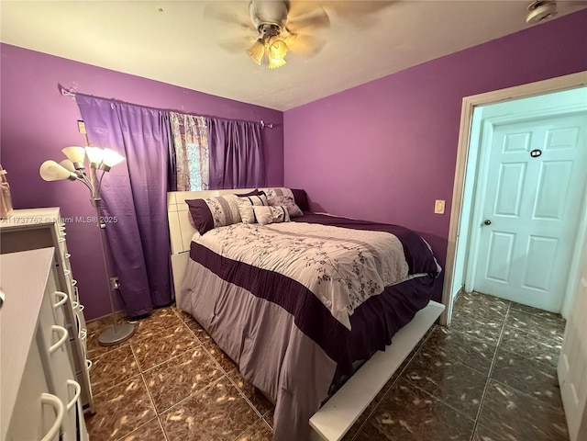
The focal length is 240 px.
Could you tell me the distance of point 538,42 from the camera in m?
1.69

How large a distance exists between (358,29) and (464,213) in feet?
6.75

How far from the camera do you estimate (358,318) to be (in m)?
1.36

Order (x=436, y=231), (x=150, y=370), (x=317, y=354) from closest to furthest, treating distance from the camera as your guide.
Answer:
(x=317, y=354) → (x=150, y=370) → (x=436, y=231)

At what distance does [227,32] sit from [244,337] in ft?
7.15

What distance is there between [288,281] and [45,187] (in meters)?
2.31

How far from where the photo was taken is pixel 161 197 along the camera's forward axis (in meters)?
2.59

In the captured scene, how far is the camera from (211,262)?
214 cm

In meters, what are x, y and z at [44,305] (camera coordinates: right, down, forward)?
(-0.73, 0.25, 0.70)

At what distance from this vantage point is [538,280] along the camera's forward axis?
8.27 ft

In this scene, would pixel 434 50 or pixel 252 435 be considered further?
pixel 434 50

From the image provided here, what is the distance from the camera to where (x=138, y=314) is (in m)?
2.45

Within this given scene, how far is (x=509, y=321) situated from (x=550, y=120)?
201cm

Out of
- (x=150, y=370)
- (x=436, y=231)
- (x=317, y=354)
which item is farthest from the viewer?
(x=436, y=231)

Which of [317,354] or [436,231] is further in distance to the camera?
[436,231]

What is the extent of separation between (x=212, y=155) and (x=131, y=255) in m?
1.44

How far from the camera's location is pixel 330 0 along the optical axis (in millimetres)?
1461

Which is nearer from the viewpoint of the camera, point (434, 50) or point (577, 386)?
point (577, 386)

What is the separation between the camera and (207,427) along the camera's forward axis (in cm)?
138

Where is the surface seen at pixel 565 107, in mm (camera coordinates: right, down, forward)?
(2483, -1034, 2172)

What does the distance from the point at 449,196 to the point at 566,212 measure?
1228 millimetres

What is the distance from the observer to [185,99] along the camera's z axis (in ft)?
8.93

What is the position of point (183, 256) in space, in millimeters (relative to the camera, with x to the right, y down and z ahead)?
(-1185, 392, 2572)
